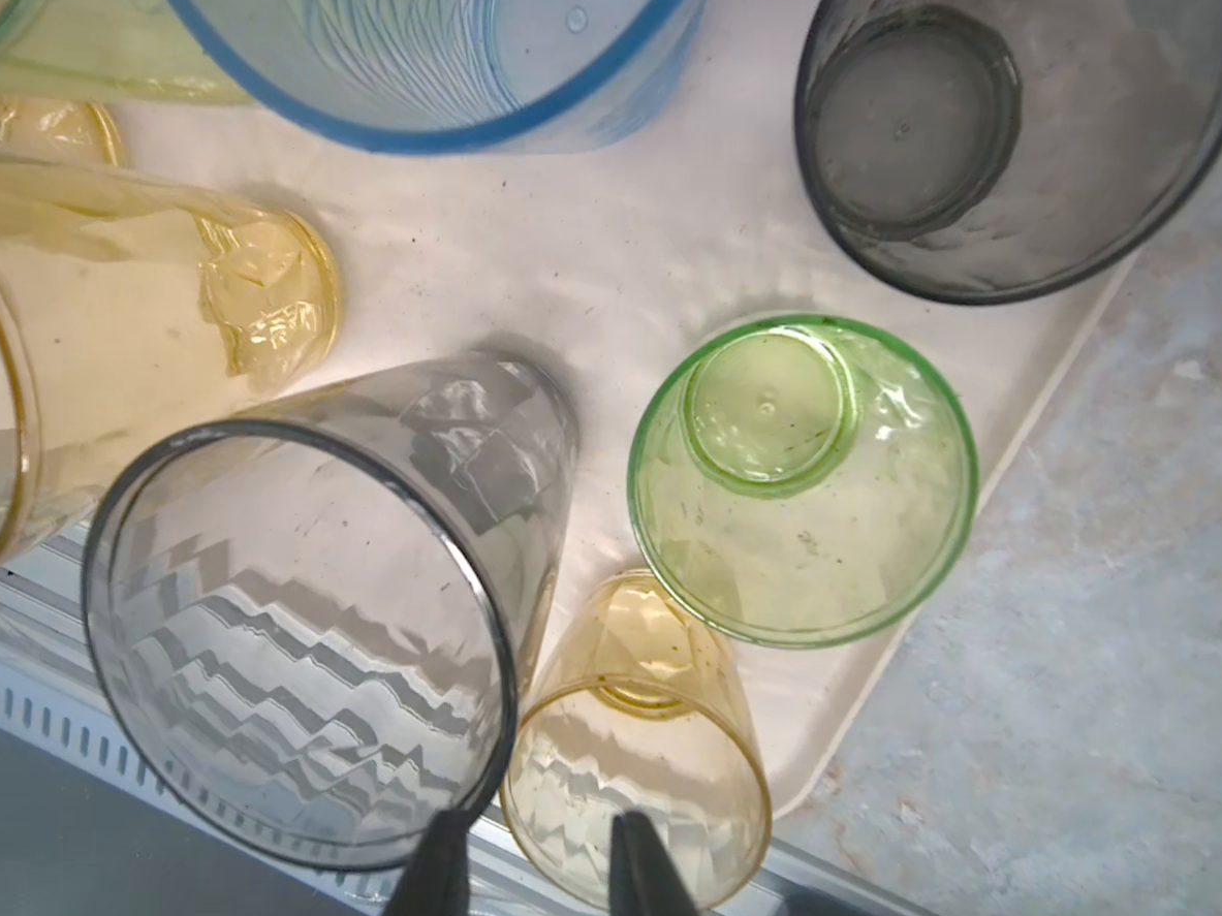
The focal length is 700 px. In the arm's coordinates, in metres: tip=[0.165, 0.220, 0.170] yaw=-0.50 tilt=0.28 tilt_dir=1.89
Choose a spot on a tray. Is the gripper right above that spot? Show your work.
Tray: at (588, 262)
Spot straight below the gripper: (648, 483)
Error right in the picture ~ -0.022 m
Error up in the picture ~ 0.070 m
Picture right, in the arm's axes = (cos(yaw), sin(yaw)) = (cos(-0.50), sin(-0.50)) = (0.878, -0.479)
Picture up, in the arm's axes = (-sin(yaw), cos(yaw)) = (0.479, 0.878)
Move = error right * picture right + error up * picture up = -0.022 * (0.878, -0.479) + 0.070 * (0.479, 0.878) = (0.014, 0.072) m
Target = tip + move = (0.165, 0.220) + (0.014, 0.072) = (0.179, 0.292) m
Length of the move = sqrt(0.014**2 + 0.072**2) = 0.073 m
Lined up (within 0.02 m)? 0.073 >= 0.02, so no
